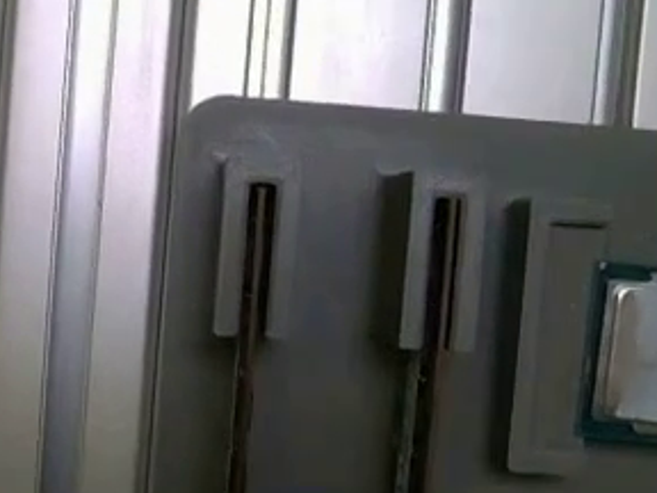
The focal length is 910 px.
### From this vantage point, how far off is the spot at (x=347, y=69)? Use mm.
207

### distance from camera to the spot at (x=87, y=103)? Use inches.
7.8

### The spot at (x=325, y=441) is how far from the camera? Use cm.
19.7

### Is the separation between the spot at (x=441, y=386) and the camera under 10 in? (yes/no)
Yes.

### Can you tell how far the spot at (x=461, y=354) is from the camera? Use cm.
20.0

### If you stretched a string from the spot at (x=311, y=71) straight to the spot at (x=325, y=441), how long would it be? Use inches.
3.2

